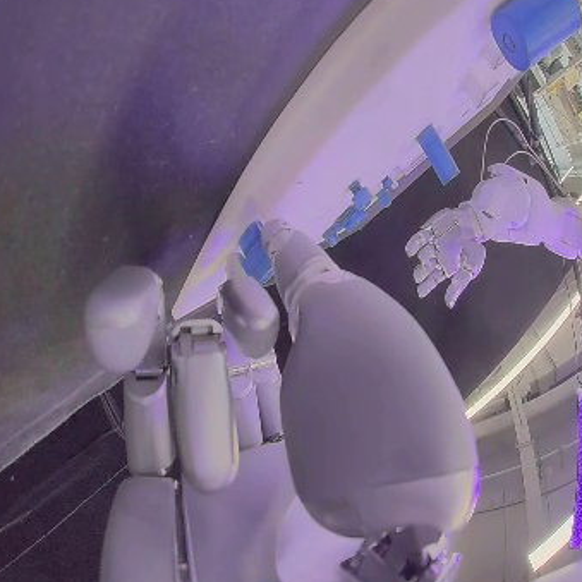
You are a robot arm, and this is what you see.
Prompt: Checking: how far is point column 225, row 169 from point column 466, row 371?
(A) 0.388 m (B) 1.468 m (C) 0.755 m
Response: B

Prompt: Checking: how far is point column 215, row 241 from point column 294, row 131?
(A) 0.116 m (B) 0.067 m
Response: B

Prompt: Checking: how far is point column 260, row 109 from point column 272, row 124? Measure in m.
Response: 0.011 m

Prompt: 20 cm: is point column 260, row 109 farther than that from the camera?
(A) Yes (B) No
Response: B

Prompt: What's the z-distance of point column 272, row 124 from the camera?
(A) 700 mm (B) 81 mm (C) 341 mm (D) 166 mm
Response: B

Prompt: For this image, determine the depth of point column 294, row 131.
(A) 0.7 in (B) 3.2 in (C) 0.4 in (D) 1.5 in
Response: B

